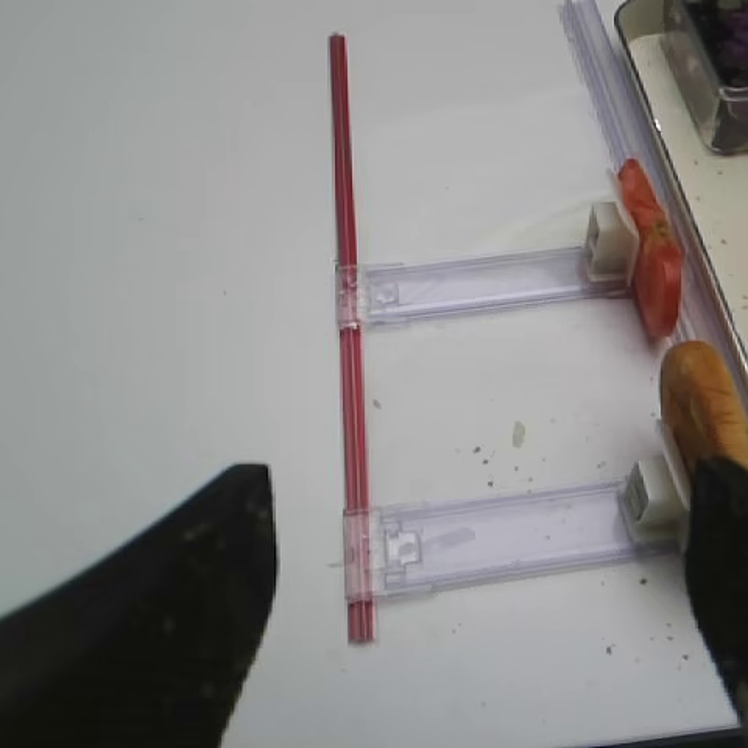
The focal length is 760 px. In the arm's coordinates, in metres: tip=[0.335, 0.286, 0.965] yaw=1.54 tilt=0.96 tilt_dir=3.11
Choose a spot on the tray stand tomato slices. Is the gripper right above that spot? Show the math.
Tray stand tomato slices: at (652, 256)
Going straight down, the gripper lands at: (475, 709)
Gap right in the picture ~ 0.084 m
Gap up in the picture ~ 0.185 m
Picture right, in the arm's axes = (cos(yaw), sin(yaw)) = (cos(1.54), sin(1.54)) = (0.031, 1.000)
Picture up, in the arm's axes = (-sin(yaw), cos(yaw)) = (-1.000, 0.031)
Move = gap right * picture right + gap up * picture up = 0.084 * (0.031, 1.000) + 0.185 * (-1.000, 0.031) = (-0.182, 0.090) m
Target = tip + move = (0.335, 0.286) + (-0.182, 0.090) = (0.153, 0.376) m
Distance to move = sqrt((-0.182)**2 + 0.090**2) = 0.203 m
Lined up (within 0.02 m)? 0.203 >= 0.02, so no
